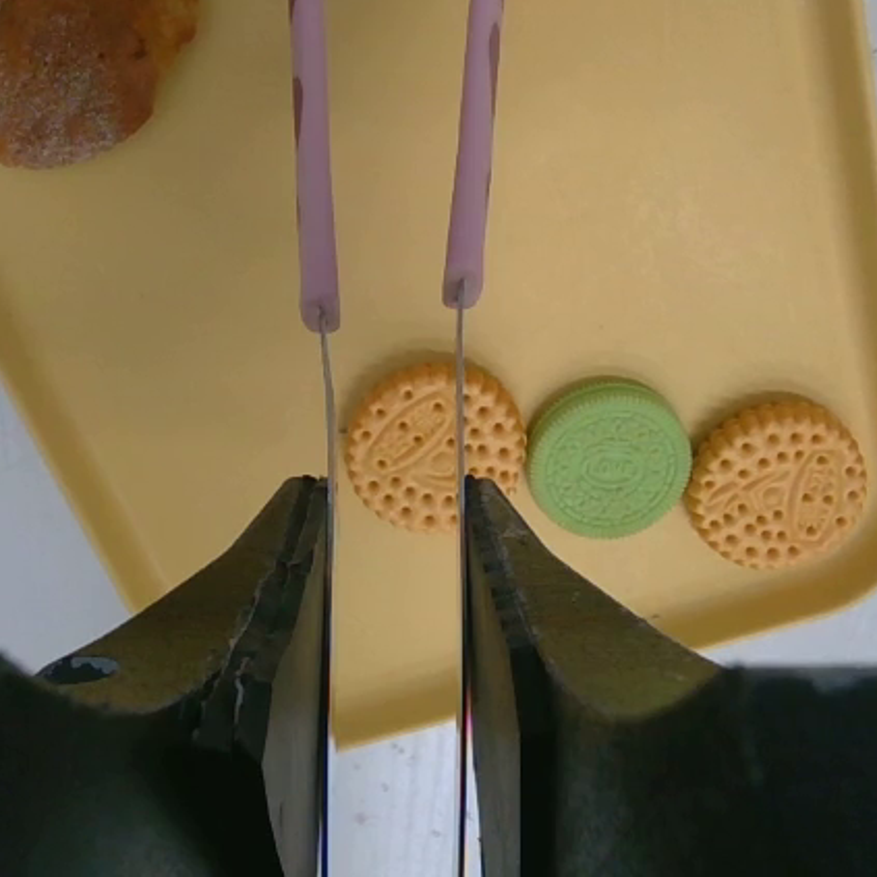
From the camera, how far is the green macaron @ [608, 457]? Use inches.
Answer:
The camera is 10 inches from the green macaron @ [608, 457].
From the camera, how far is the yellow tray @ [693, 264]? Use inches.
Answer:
The camera is 9 inches from the yellow tray @ [693, 264].
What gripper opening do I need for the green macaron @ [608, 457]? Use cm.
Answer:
4 centimeters wide.
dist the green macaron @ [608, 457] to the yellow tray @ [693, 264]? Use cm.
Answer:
Roughly 6 centimeters.
